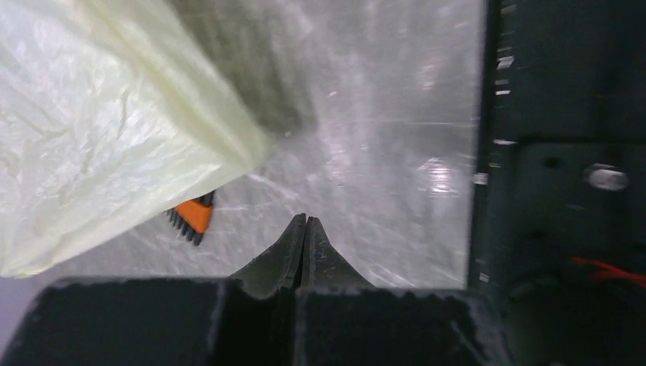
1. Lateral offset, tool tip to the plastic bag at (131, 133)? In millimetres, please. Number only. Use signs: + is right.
-100
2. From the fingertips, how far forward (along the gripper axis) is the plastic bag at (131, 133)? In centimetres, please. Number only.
5.5
